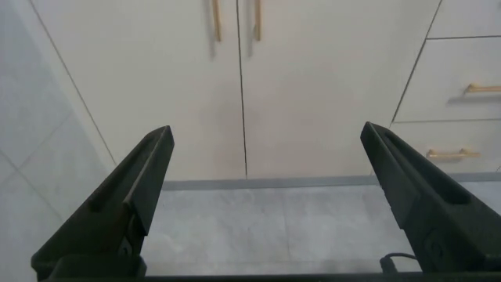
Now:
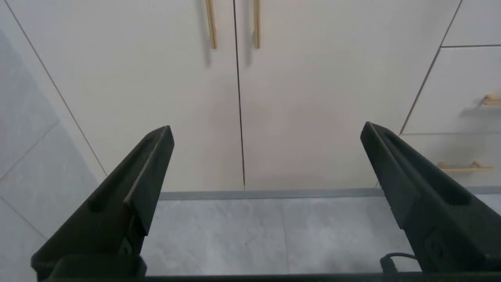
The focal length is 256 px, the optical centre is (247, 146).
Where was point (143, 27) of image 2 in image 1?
[154, 21]
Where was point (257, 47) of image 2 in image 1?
[258, 39]
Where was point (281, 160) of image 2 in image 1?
[281, 149]
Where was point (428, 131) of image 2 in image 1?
[418, 119]
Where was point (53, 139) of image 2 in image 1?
[68, 128]
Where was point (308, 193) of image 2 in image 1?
[306, 182]
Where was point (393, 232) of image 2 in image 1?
[388, 217]
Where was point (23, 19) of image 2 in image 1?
[45, 16]
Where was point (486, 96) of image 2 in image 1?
[470, 85]
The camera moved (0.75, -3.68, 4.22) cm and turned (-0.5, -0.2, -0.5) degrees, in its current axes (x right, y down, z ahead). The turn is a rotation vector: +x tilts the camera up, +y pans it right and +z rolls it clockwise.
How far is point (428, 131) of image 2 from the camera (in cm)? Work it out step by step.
Same point in image 1: (418, 119)
Lens distortion: small
Without the rotation = (418, 119) rotated by (0.5, 0.2, 0.5) degrees = (420, 118)
Shift in y = 118 − 131 = -13 px
Pixels from centre = 118 − 146 = -28 px
Depth = (focal length × move down − pixels from centre × move ahead) ÷ shift = (256 × (-3.68) − (-28) × 4.22) ÷ (-13) = (-942.08 − (-118.16)) ÷ (-13) = -823.92 ÷ (-13) = 63.4 cm
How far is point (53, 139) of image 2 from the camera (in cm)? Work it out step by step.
Same point in image 1: (68, 128)
Lens distortion: small
Without the rotation = (68, 128) rotated by (0.5, 0.2, 0.5) degrees = (69, 124)
Shift in x = 69 − 53 = 16 px
Pixels from centre = 69 − 247 = -178 px
Depth = (focal length × move right − pixels from centre × move ahead) ÷ shift = (256 × 0.75 − (-178) × 4.22) ÷ 16 = (192 − (-751.16)) ÷ 16 = 943.16 ÷ 16 = 58.9 cm
